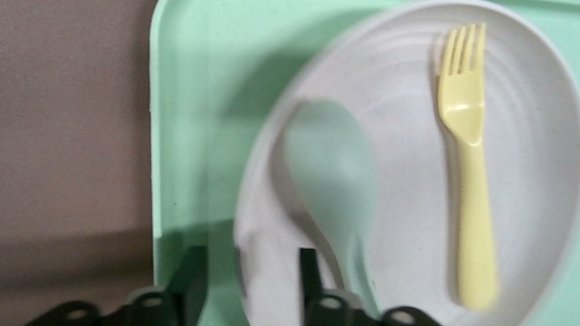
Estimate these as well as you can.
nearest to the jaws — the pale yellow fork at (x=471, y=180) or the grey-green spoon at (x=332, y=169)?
grey-green spoon

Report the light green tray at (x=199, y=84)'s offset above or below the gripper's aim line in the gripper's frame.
8.1 cm up

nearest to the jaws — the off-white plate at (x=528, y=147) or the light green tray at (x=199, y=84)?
light green tray

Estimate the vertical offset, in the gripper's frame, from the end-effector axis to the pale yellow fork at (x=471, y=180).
3.2 cm up

